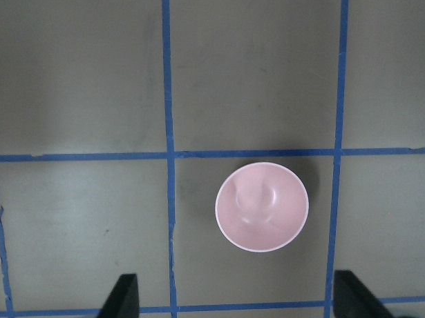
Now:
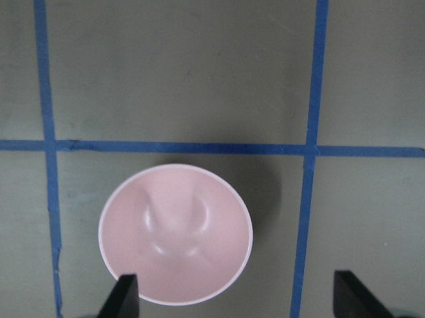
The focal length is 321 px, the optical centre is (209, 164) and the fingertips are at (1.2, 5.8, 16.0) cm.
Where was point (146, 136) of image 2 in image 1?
[232, 147]
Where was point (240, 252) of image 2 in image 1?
[299, 218]
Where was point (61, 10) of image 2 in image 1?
[180, 70]
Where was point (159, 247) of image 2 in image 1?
[244, 218]
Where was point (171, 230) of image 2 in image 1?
[248, 208]
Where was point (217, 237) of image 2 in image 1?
[282, 210]
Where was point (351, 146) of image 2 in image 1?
[363, 148]
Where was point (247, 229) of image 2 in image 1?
[305, 202]
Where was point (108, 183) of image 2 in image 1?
[207, 178]
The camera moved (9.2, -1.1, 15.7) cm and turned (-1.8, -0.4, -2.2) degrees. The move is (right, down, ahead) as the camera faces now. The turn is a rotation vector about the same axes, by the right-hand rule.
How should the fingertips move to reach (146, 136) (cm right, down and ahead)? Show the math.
In image 1: (232, 147)
Lens distortion: small
With the camera's turn undone = (232, 147) rotated by (1.8, 0.4, 2.2) degrees = (235, 138)
Shift in x = 235 - 146 = 89 px
Pixels from centre = 235 - 209 = 26 px
Depth = (focal length * move right - pixels from centre * move ahead) / shift = (321 * 9.2 - 26 * 15.7) / 89 = (2953.2 - 408.2) / 89 = 2545 / 89 = 28.6 cm
Right of the camera = (x - centre x) * depth / focal length = (146 - 209) * 28.6 / 321 = -5.6 cm
Down from the camera = (y - centre y) * depth / focal length = (136 - 164) * 28.6 / 321 = -2.5 cm
Offset = (right, down, depth) - fingertips = (-5.6, -2.5, 28.6) - (1.2, 5.8, 16.0) = (-6.8, -8.3, 12.6) cm
Between the fingers? no
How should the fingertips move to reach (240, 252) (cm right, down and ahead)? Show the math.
In image 1: (299, 218)
Lens distortion: small
With the camera's turn undone = (299, 218) rotated by (1.8, 0.4, 2.2) degrees = (299, 211)
Shift in x = 299 - 240 = 59 px
Pixels from centre = 299 - 209 = 90 px
Depth = (focal length * move right - pixels from centre * move ahead) / shift = (321 * 9.2 - 90 * 15.7) / 59 = (2953.2 - 1413) / 59 = 1540.2 / 59 = 26.1 cm
Right of the camera = (x - centre x) * depth / focal length = (240 - 209) * 26.1 / 321 = 2.5 cm
Down from the camera = (y - centre y) * depth / focal length = (252 - 164) * 26.1 / 321 = 7.2 cm
Offset = (right, down, depth) - fingertips = (2.5, 7.2, 26.1) - (1.2, 5.8, 16.0) = (1.3, 1.4, 10.1) cm
Between the fingers? no
